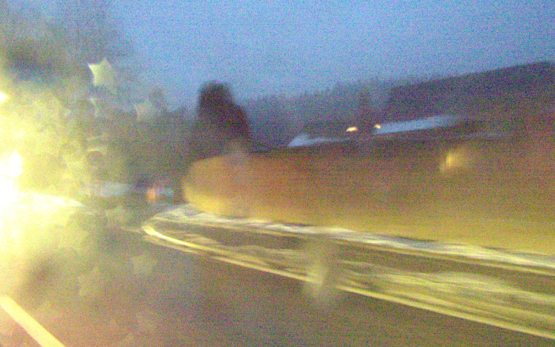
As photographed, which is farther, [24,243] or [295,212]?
[24,243]

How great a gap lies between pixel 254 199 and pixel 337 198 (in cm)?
244

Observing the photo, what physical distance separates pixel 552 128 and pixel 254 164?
602 centimetres

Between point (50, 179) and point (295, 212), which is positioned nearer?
point (295, 212)

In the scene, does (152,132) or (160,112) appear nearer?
(152,132)

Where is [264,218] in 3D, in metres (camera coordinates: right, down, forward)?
(-0.33, 1.13, 8.86)

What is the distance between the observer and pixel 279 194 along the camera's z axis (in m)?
8.53

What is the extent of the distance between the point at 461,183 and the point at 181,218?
8394mm

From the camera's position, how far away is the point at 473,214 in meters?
5.87

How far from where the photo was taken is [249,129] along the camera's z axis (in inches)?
826

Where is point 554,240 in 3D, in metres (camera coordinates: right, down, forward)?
(4.03, 0.94, 5.23)

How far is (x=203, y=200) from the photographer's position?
38.0 feet

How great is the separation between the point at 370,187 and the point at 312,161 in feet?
4.79

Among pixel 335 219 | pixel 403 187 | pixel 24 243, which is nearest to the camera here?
pixel 403 187

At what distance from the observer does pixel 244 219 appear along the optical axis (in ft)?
28.8

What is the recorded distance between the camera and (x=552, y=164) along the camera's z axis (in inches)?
205

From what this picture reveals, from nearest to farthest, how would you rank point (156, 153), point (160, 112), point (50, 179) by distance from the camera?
point (50, 179)
point (156, 153)
point (160, 112)

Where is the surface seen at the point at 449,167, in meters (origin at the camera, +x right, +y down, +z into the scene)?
(2.93, -0.11, 6.07)

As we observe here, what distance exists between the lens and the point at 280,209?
8.54m

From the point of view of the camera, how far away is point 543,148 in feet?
17.1

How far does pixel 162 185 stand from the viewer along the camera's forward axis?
6536 centimetres

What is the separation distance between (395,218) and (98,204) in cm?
3506

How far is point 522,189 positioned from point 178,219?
9.04 metres
